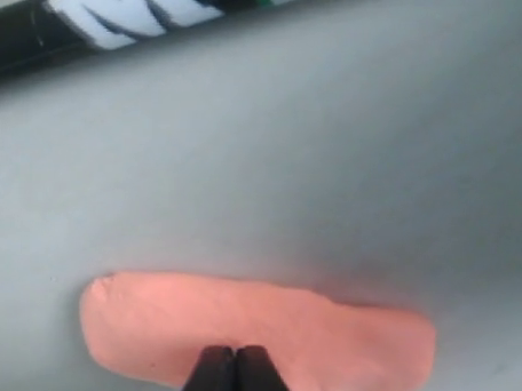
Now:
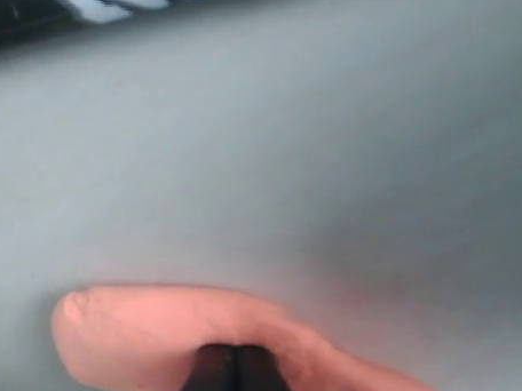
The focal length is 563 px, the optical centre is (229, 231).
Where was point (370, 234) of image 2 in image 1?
[338, 228]
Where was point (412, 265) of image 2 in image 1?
[370, 250]
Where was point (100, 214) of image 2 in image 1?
[148, 220]
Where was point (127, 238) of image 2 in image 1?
[167, 237]
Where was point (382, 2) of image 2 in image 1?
[333, 71]
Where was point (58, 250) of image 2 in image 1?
[117, 249]
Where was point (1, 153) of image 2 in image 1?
[81, 178]
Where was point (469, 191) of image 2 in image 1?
[403, 194]
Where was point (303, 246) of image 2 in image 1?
[292, 239]
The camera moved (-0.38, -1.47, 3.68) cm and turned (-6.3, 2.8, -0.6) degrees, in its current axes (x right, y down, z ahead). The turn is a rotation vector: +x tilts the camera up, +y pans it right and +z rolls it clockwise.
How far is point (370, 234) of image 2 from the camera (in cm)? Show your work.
Match in image 1: (338, 228)
Lens distortion: small
With the camera's turn undone = (338, 228) rotated by (6.3, -2.8, 0.6) degrees = (311, 167)
Shift in y = 167 - 234 = -67 px
Pixels from centre = 167 - 231 = -64 px
Depth = (focal length * move down - pixels from centre * move ahead) / shift = (563 * (-1.47) - (-64) * 3.68) / (-67) = (-827.61 - (-235.52)) / (-67) = -592.09 / (-67) = 8.8 cm
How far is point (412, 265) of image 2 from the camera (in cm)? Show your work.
Match in image 1: (370, 250)
Lens distortion: small
With the camera's turn undone = (370, 250) rotated by (6.3, -2.8, 0.6) degrees = (341, 189)
Shift in y = 189 - 265 = -76 px
Pixels from centre = 189 - 231 = -42 px
Depth = (focal length * move down - pixels from centre * move ahead) / shift = (563 * (-1.47) - (-42) * 3.68) / (-76) = (-827.61 - (-154.56)) / (-76) = -673.05 / (-76) = 8.9 cm
